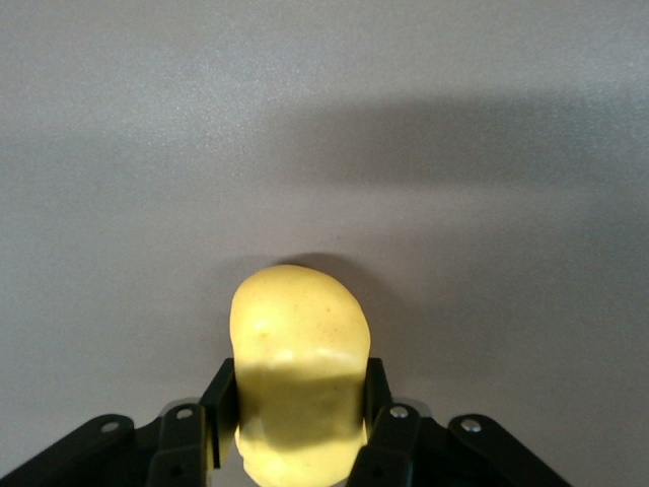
The distance from the camera to the yellow potato located at <299, 325> comes out to 13 cm.
The distance separating the spot at <595, 366> and the yellow potato located at <299, 325> is roughly 13 cm.
In the comparison between the spot at <90, 18> and the spot at <83, 389>, the closer to the camera is the spot at <90, 18>.
The camera depth at the spot at <317, 237> is 16 cm.
In the comparison between the spot at <592, 39> and the spot at <595, 366>, the closer to the camera is the spot at <592, 39>.
The spot at <258, 187> is at a depth of 15 cm.
The spot at <150, 77> lies at roughly 14 cm from the camera.
